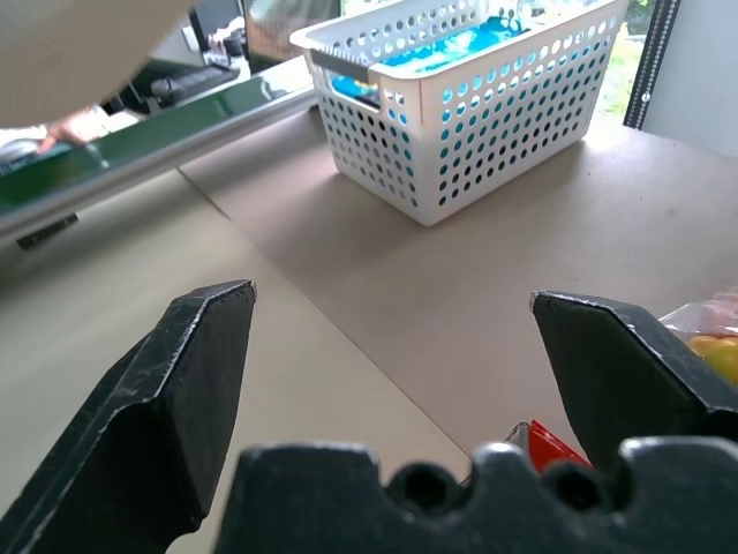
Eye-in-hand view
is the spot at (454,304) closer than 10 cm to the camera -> No
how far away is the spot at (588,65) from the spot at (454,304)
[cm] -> Looks like 26 cm.
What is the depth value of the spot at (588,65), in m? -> 0.40 m from the camera.
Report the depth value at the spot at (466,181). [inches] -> Estimated at 15 in.
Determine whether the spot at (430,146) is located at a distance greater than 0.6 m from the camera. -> No
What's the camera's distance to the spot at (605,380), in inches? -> About 3 in.
